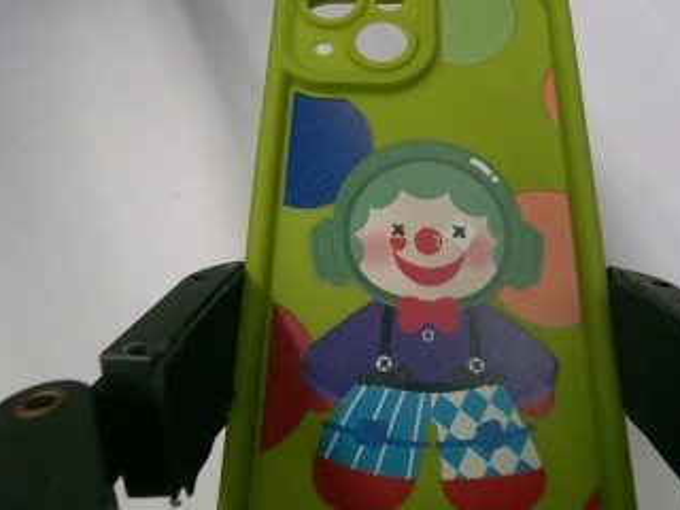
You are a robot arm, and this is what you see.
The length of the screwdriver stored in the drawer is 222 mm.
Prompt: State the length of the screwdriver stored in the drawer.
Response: 222 mm

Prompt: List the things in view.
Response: A phone case with a clown design, black gripper jaws and a pale background surface.

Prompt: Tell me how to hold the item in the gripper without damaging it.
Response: Grip its side edges gently.

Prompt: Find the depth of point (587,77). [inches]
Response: 7.5in

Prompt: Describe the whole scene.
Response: A green phone case printed with a cartoon clown and colorful circles is positioned between two black gripper jaws. The clown has green hair, a red nose, a purple top and patterned blue and white trousers. The background is a plain, pale surface.

